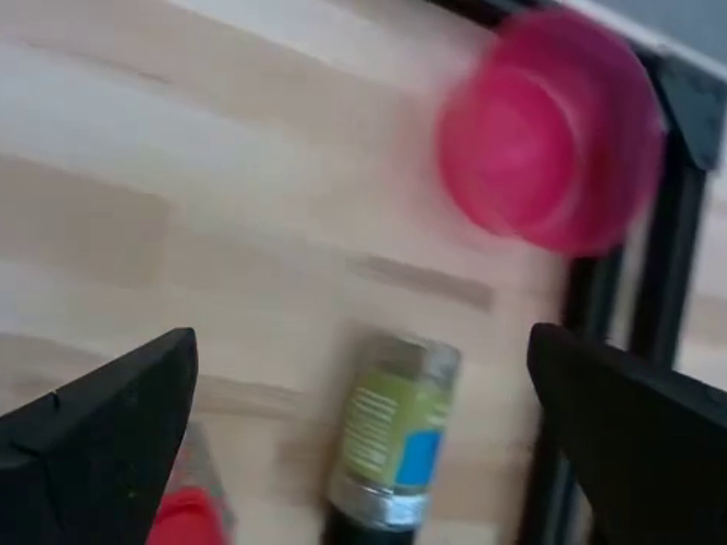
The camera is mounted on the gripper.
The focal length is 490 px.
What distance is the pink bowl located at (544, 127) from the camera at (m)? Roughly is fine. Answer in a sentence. It's 0.29 meters away.
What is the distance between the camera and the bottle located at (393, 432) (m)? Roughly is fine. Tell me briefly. 0.22 meters, roughly.
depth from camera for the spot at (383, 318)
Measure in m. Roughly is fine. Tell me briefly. Approximately 0.26 meters.
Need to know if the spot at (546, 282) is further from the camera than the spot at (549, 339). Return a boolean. True
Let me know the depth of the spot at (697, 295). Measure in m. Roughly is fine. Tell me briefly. Depth: 0.32 meters.
